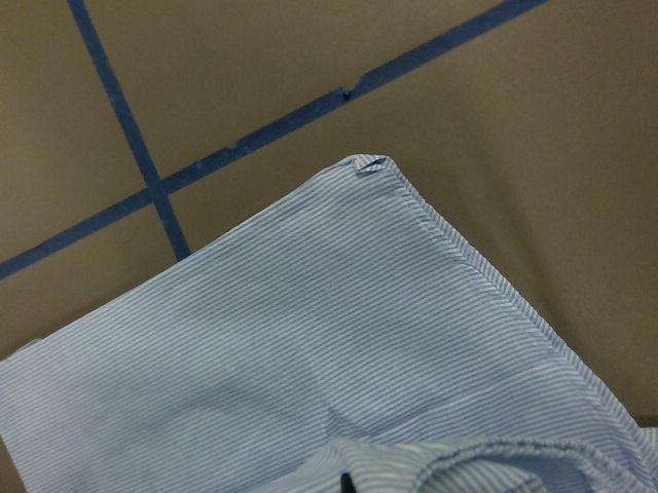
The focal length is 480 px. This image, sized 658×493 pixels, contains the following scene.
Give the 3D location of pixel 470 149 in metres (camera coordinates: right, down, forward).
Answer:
(0.071, -0.048, 0.241)

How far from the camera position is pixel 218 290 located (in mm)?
260

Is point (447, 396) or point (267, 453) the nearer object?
point (447, 396)

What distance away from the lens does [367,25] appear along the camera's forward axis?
24.9 cm

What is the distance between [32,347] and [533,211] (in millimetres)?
301

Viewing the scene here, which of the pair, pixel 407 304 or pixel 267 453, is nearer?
pixel 407 304

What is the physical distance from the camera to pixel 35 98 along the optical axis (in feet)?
0.961

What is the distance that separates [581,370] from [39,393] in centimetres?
31.0

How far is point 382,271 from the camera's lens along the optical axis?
240 millimetres

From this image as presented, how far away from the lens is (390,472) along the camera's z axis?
144 millimetres

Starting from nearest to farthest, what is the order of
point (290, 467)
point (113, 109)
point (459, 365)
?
point (459, 365), point (290, 467), point (113, 109)

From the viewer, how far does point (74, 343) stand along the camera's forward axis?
28.4cm

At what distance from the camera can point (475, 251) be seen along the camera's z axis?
0.234 m

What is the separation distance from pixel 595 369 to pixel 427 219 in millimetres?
110

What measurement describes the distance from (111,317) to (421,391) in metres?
0.180

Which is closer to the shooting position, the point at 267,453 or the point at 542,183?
the point at 542,183

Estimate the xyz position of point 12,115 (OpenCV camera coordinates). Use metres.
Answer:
(-0.199, -0.081, 0.297)

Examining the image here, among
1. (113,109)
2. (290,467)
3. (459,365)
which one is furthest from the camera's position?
(113,109)

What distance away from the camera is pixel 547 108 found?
0.767ft

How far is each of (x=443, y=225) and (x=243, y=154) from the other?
0.117 metres

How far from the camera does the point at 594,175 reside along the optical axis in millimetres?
229

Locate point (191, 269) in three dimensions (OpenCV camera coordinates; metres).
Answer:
(-0.077, 0.014, 0.263)

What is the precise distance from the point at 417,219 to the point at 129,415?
0.661 ft
